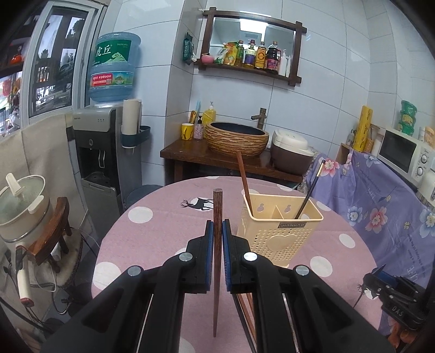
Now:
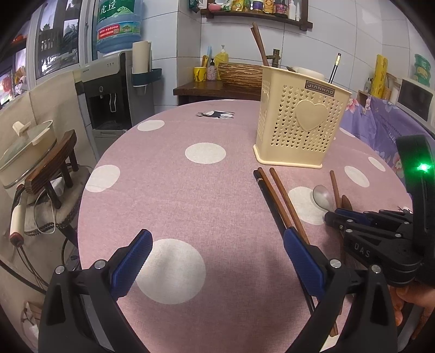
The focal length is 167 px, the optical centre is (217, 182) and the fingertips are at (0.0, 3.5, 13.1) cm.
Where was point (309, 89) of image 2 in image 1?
[281, 228]
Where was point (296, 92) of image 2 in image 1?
[269, 231]
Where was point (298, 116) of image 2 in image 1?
[268, 245]
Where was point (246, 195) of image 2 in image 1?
[222, 302]
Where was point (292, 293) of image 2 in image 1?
out of view
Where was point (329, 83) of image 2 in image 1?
[302, 213]
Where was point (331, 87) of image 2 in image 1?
[302, 222]
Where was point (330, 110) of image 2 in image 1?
[299, 235]
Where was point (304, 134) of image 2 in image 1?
[273, 253]
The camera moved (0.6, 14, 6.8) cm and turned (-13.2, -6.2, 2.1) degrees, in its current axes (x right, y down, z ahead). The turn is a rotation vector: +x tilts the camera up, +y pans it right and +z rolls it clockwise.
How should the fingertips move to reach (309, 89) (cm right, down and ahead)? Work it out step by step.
Same point in image 1: (281, 228)
Lens distortion: too large to triangulate
Depth by eye ≈ 18.0 cm
Right of the camera ≈ 12.7 cm
Down from the camera ≈ -12.9 cm
Offset = (right, down, depth) - fingertips = (12.7, -12.9, 18.0) - (0.0, 3.5, 13.1) = (12.7, -16.4, 4.9) cm
Is that point where the fingertips would close? no
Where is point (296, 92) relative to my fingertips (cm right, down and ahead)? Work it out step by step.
Same point in image 1: (269, 231)
Lens distortion: too large to triangulate
Depth by eye ≈ 18.5 cm
Right of the camera ≈ 10.7 cm
Down from the camera ≈ -12.2 cm
Offset = (right, down, depth) - fingertips = (10.7, -12.2, 18.5) - (0.0, 3.5, 13.1) = (10.7, -15.7, 5.4) cm
Is that point where the fingertips would close? no
